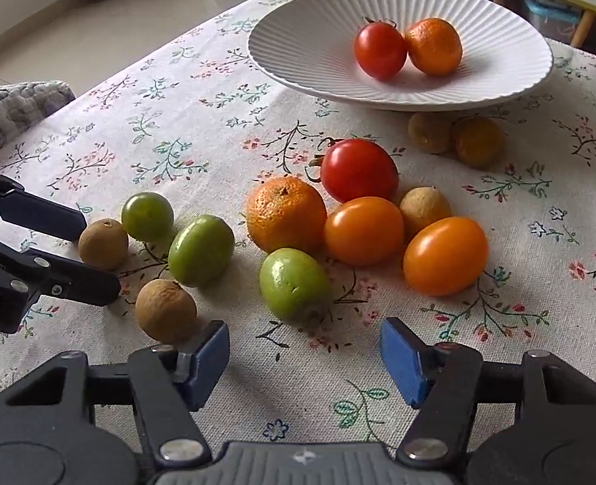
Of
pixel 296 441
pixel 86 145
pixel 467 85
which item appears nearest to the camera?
pixel 296 441

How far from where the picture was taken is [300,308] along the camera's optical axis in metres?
0.154

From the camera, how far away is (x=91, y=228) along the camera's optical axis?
190 millimetres

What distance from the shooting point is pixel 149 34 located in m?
1.250

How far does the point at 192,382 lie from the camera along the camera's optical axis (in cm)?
9.0

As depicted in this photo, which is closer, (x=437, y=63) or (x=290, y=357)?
(x=290, y=357)

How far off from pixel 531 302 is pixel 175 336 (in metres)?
0.153

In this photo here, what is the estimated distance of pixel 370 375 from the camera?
15.0 centimetres

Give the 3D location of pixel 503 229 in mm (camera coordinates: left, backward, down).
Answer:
(-100, -184, -6)

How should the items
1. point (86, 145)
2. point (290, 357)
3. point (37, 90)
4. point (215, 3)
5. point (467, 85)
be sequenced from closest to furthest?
point (290, 357) < point (467, 85) < point (86, 145) < point (37, 90) < point (215, 3)

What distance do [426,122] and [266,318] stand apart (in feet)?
0.447

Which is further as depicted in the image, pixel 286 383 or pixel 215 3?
pixel 215 3

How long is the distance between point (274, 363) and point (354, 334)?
0.112 ft

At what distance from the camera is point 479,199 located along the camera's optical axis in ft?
0.653

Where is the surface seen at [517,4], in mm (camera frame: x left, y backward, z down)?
(-649, -947, -700)

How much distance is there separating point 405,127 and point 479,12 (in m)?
0.141

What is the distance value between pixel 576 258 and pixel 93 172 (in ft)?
0.960

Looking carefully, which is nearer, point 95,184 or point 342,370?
point 342,370

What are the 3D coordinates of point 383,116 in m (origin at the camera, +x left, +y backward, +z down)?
(-0.054, -0.252, -0.080)

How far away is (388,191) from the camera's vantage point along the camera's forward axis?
18.8 centimetres

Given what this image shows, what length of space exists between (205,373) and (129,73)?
339mm

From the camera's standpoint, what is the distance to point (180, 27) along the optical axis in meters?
1.249

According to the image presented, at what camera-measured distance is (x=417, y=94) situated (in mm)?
236
